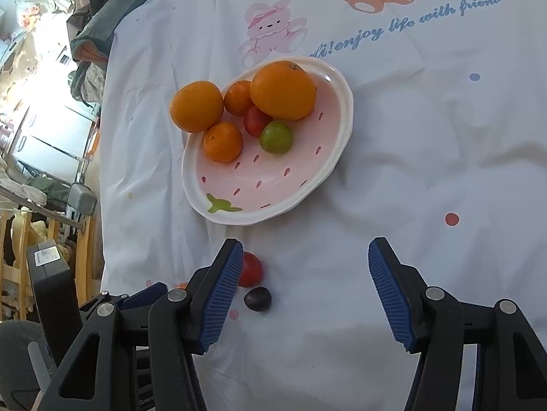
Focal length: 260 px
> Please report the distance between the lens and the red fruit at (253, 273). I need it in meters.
Roughly 0.205 m.
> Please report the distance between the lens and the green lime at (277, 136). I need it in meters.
Roughly 0.245 m.
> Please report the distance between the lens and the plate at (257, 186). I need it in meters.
Roughly 0.255 m.
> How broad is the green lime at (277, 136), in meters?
It's about 0.031 m across.
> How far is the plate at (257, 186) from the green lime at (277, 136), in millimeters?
Roughly 52 mm.
